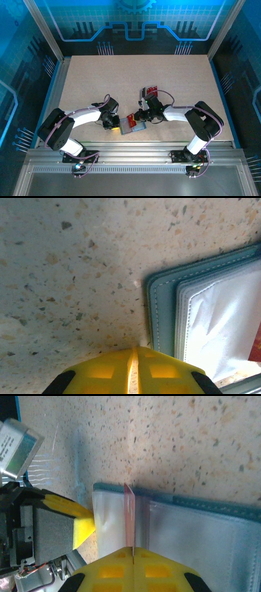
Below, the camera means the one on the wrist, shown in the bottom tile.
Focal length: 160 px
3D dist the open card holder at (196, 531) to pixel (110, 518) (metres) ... 0.077
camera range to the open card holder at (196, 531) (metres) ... 0.093
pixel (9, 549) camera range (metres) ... 0.142
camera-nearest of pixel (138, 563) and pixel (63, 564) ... pixel (138, 563)
